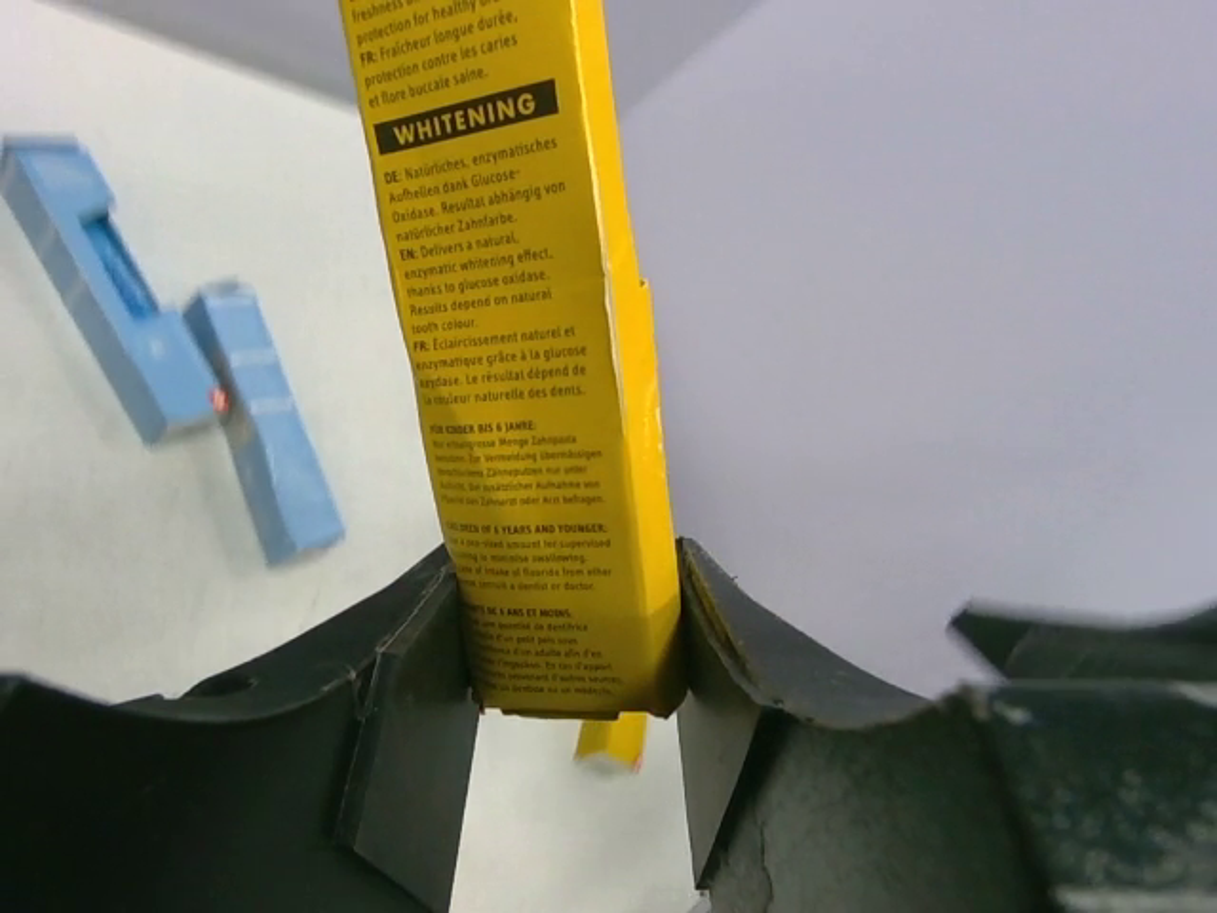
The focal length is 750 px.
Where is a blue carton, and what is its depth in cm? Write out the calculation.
Location: (52, 185)
Edges: (65, 306), (135, 265)
Size in the image = √((135 − 65)² + (306 − 265)²) = 81 px
Real size ≈ 4.2 cm
Depth = focal length × real size ÷ size in the image = 750 × 4.2 ÷ 81 = 38.9 cm
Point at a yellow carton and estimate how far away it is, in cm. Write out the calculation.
Location: (521, 293)
Edges: (413, 372), (651, 333)
Size in the image = √((651 − 413)² + (372 − 333)²) = 241 px
Real size ≈ 3.6 cm
Depth = focal length × real size ÷ size in the image = 750 × 3.6 ÷ 241 = 11.2 cm
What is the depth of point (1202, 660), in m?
0.20
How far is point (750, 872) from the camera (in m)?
0.07
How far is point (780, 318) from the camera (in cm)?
72.0
